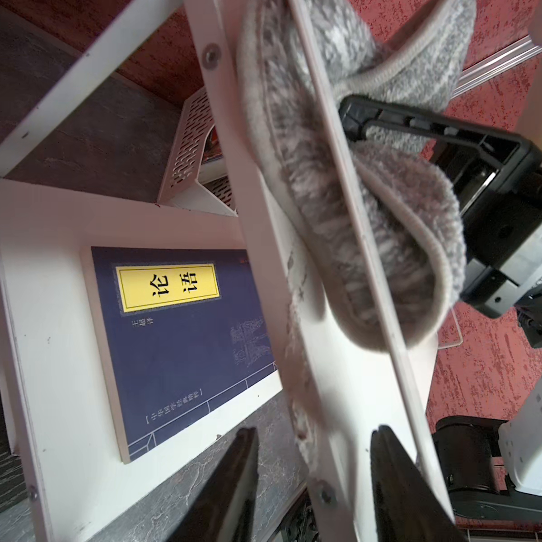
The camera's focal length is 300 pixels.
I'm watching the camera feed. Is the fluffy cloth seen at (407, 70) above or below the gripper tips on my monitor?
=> In the image, the fluffy cloth seen at (407, 70) is above the gripper tips.
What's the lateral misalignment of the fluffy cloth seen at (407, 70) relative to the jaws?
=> Probably 36mm right.
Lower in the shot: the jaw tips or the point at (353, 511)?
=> The point at (353, 511) is lower in the shot.
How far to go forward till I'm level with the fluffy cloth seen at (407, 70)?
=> Still 77mm.
